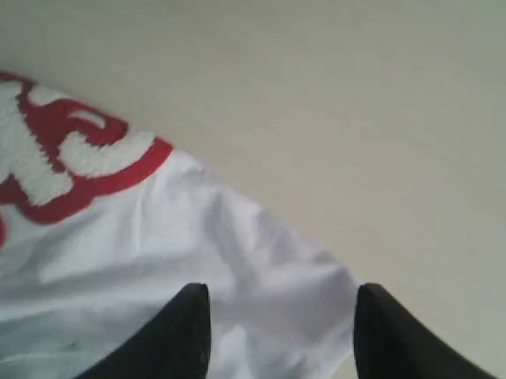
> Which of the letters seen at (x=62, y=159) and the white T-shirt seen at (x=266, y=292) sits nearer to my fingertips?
white T-shirt
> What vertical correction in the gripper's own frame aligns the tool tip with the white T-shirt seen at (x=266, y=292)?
2.9 inches down
